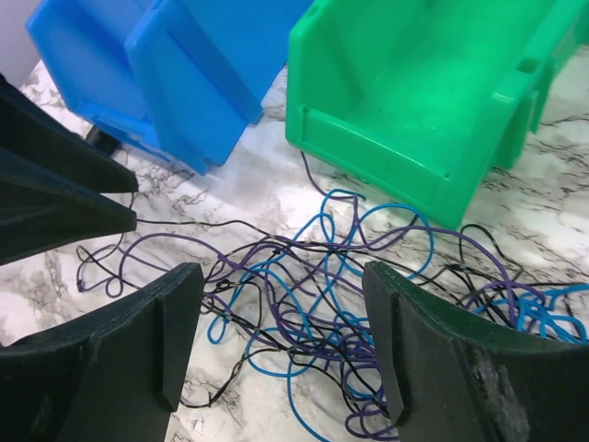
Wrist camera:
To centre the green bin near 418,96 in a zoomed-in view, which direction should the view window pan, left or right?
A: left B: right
B
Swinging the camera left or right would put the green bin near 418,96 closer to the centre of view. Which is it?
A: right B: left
A
